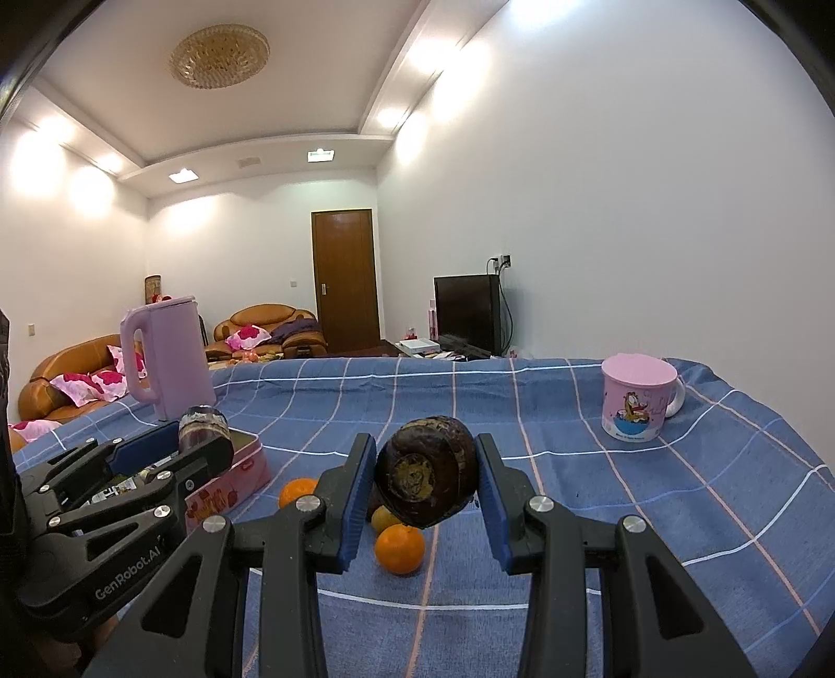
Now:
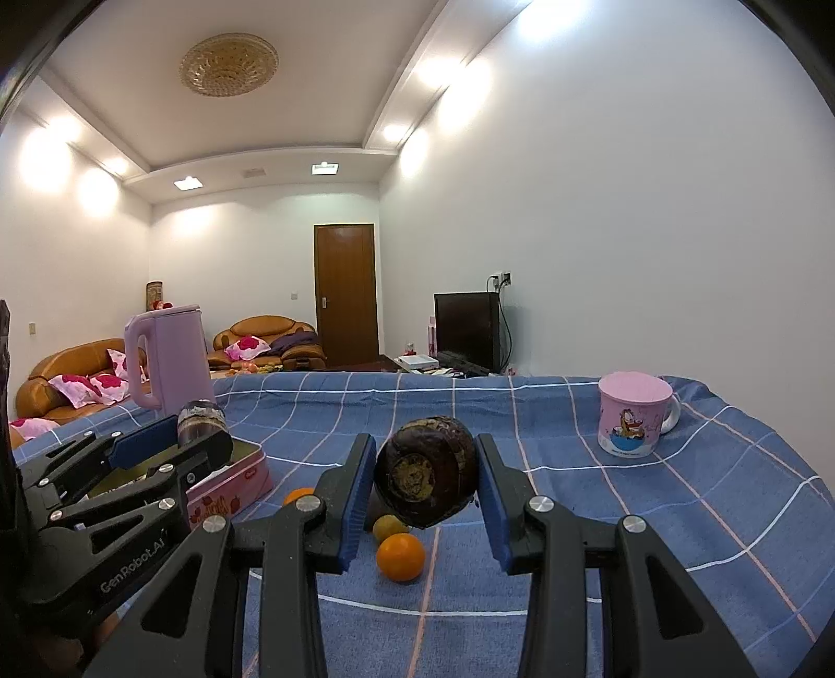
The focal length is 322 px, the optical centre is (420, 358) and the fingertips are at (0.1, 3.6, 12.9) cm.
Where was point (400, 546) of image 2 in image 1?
[399, 538]
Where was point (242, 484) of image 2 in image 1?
[240, 476]
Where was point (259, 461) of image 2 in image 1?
[256, 452]
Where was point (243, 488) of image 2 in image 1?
[241, 480]
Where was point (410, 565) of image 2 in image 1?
[410, 558]
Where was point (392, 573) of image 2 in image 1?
[391, 566]
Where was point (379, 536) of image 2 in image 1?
[378, 526]
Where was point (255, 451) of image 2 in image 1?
[252, 442]
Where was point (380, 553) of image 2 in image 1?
[378, 545]
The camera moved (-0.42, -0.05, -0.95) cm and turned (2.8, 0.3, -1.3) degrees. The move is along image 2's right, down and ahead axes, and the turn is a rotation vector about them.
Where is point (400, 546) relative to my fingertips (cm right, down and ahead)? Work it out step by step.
Match in image 1: (399, 538)
Lens distortion: too large to triangulate
Estimated depth ≈ 19.0 cm
Right of the camera ≈ -1.4 cm
Down from the camera ≈ 12.7 cm
Offset = (right, down, depth) − fingertips = (-1.4, 12.7, 19.0) − (0.1, 3.6, 12.9) = (-1.5, 9.1, 6.1) cm
Between the fingers? no
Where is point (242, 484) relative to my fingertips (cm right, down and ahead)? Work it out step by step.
Match in image 1: (240, 476)
Lens distortion: too large to triangulate
Estimated depth ≈ 26.0 cm
Right of the camera ≈ -17.3 cm
Down from the camera ≈ 12.3 cm
Offset = (right, down, depth) − fingertips = (-17.3, 12.3, 26.0) − (0.1, 3.6, 12.9) = (-17.4, 8.7, 13.1) cm
Between the fingers? no
